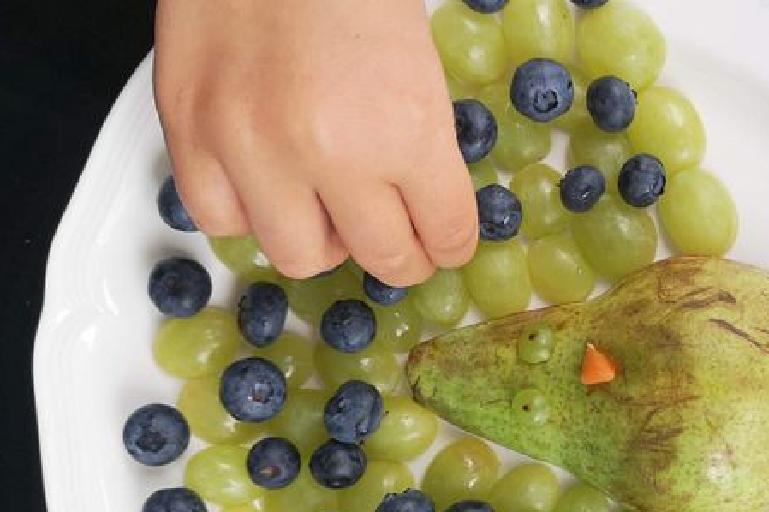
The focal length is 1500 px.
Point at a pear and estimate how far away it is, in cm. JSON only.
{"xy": [667, 398], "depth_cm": 36.1}
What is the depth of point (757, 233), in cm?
40.3
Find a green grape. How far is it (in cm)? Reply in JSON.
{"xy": [514, 130], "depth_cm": 38.5}
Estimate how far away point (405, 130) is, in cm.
31.0
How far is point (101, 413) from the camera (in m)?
0.382
